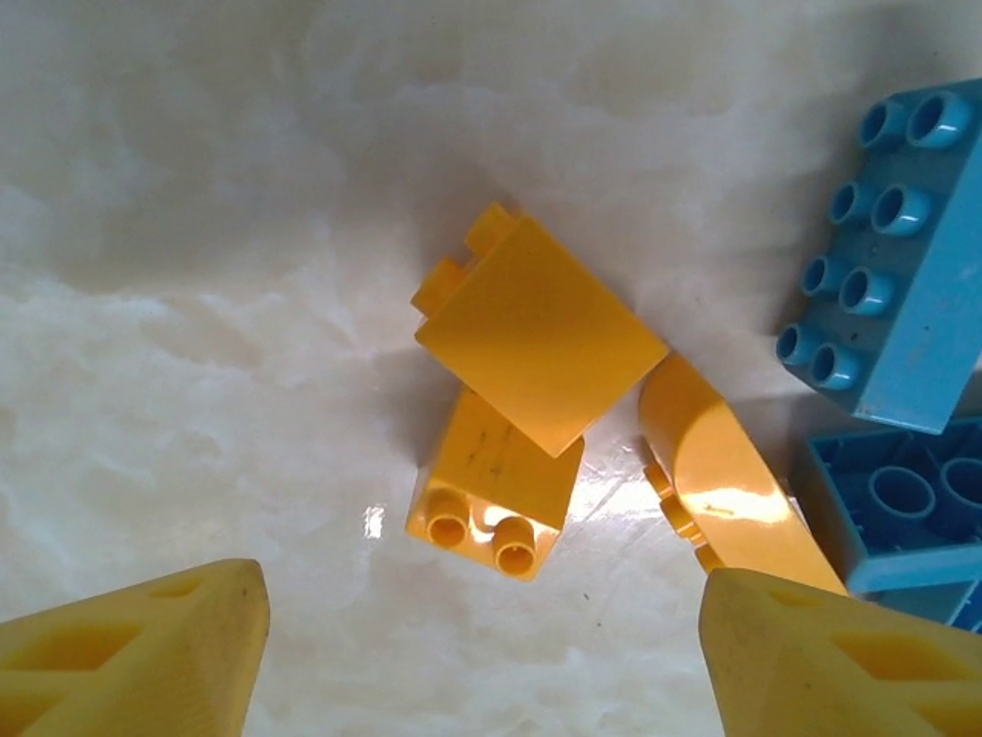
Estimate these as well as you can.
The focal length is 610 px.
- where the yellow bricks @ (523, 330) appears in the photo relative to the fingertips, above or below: Above.
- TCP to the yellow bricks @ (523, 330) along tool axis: 4 centimeters.
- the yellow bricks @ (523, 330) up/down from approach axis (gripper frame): Up: 3 centimeters.
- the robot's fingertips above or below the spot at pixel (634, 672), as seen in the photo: Above.
